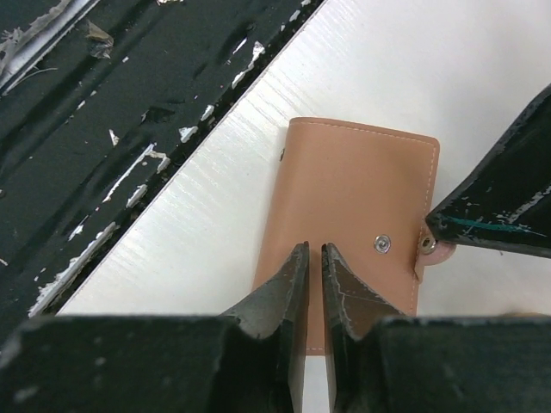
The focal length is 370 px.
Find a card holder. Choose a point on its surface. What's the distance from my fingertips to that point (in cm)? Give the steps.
Where the fingertips would meet: at (314, 249), depth ≈ 15.0 cm
Card holder: at (356, 172), depth ≈ 16.6 cm
Forward = object depth − fingertip depth = 16.6 − 15.0 = 1.6 cm
Right of the fingertips ≈ 1.9 cm
Down from the fingertips ≈ -3.2 cm
Distance = √(forward² + right² + down²) = √(1.6² + 1.9² + (-3.2)²) = 4.1 cm
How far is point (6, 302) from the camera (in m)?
0.142
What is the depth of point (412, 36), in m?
0.197
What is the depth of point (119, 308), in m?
0.157
